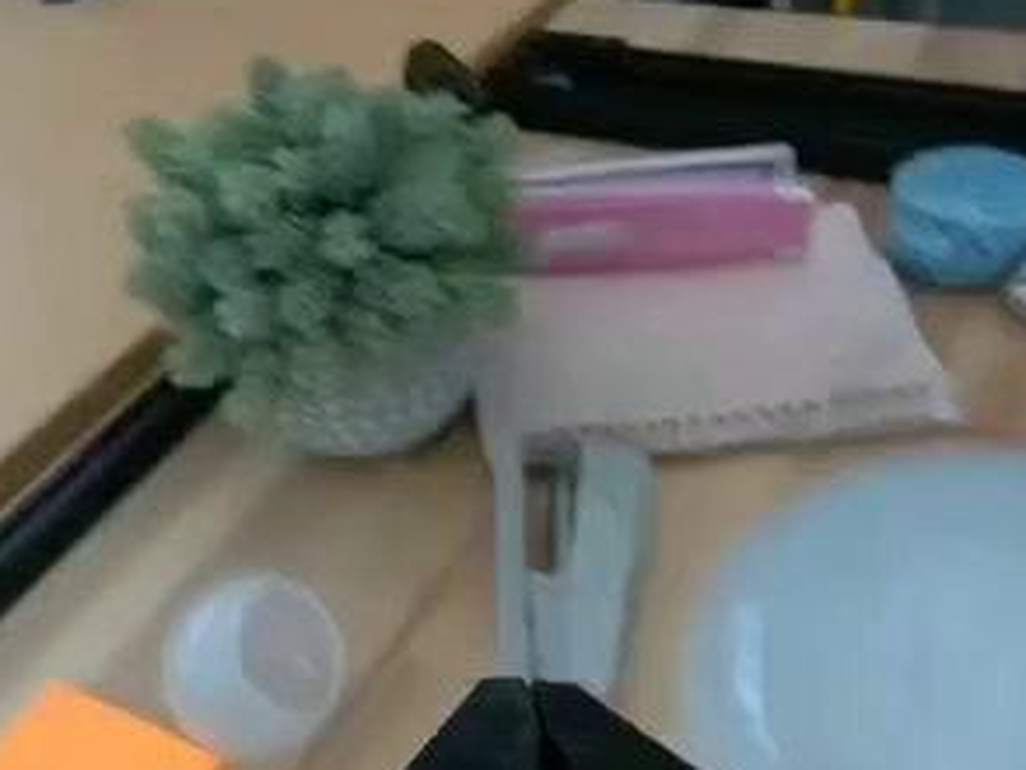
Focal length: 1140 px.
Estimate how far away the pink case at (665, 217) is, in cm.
49.8
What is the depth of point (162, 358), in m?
0.566
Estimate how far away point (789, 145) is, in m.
0.561
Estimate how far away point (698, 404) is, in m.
0.434
